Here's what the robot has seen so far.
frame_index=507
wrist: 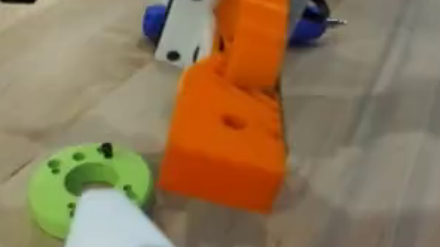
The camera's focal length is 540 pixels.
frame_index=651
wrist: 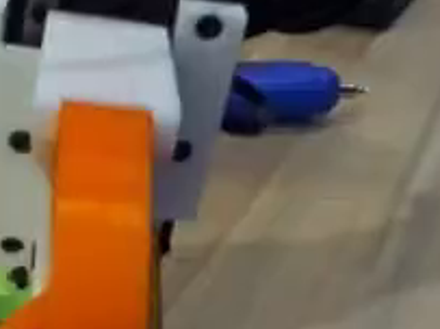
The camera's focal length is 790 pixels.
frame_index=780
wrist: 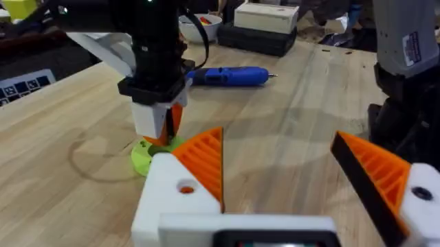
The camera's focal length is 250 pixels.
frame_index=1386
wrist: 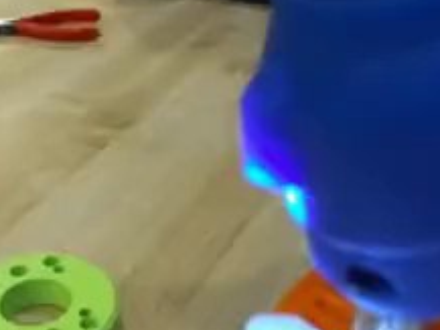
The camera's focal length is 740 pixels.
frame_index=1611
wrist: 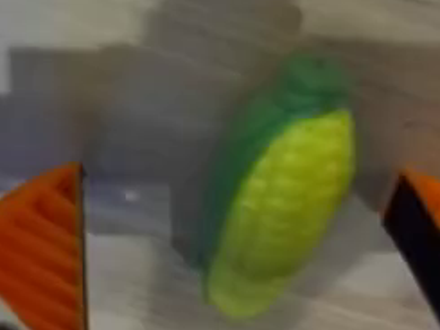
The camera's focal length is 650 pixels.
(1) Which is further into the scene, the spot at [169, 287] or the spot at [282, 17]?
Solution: spot at [169, 287]
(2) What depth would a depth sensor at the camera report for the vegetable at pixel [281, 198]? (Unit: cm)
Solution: 19.3
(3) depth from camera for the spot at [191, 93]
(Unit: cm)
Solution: 18.7
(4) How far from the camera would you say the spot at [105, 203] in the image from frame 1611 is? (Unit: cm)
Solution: 20.3
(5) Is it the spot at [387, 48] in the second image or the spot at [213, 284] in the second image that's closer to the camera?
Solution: spot at [213, 284] in the second image
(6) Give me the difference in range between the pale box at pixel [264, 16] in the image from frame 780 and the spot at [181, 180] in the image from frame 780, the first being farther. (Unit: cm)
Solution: 64.3
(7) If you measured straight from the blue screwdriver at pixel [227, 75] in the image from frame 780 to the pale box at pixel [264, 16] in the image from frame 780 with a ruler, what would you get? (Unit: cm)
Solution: 31.9
